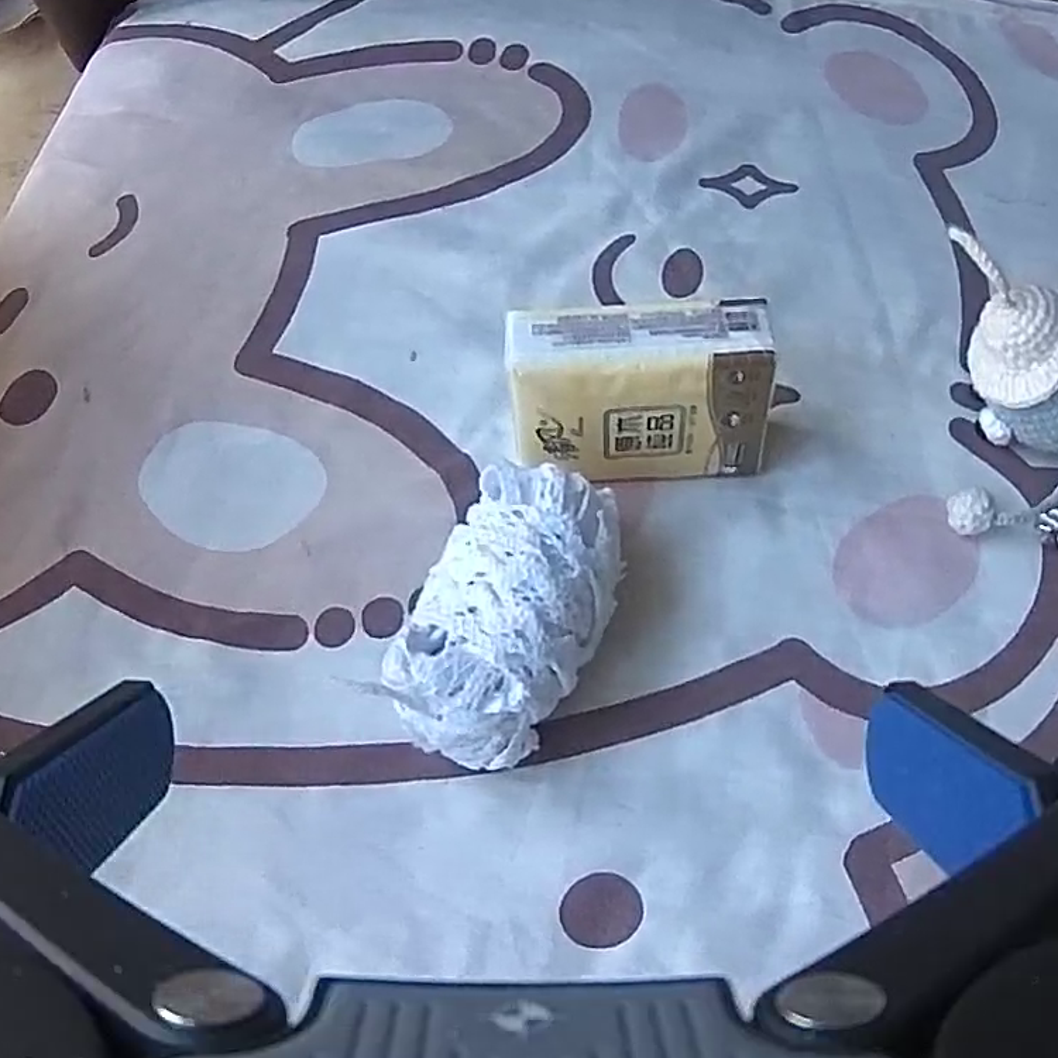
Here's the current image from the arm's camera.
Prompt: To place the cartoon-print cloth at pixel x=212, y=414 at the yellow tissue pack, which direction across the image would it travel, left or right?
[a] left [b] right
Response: b

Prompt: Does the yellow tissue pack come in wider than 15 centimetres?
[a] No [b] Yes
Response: a

